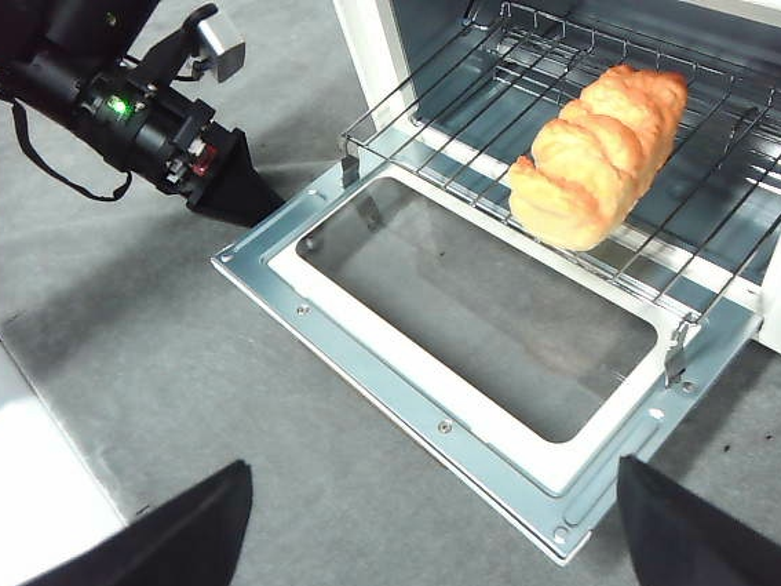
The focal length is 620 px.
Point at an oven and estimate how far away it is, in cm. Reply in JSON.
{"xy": [535, 361], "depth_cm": 38.3}
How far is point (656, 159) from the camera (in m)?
0.322
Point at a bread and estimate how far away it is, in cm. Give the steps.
Position in the image: (598, 155)
Edge pixels: (534, 234), (664, 73)
Apparent size = √((664 - 534)² + (234 - 73)²) = 207 px
Physical size ≈ 10.7 cm
Distance = focal length · physical size / apparent size = 620 · 10.7 / 207 = 32.0 cm
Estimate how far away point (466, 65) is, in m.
0.458
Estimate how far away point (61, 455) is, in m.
0.410
